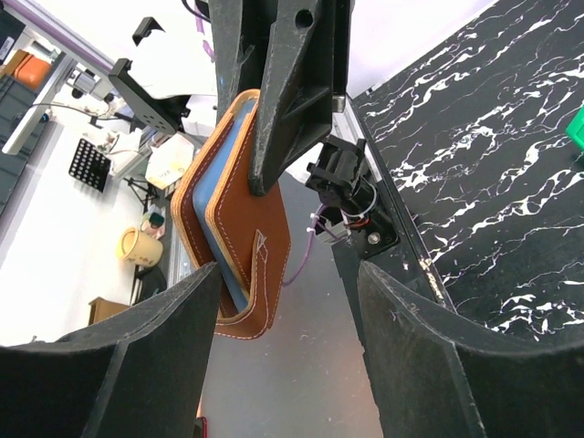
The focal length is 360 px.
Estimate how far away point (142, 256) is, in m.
2.489
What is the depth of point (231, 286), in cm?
15.0
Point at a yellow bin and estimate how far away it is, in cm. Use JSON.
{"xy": [139, 248], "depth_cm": 245.6}
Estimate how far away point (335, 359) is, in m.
0.517
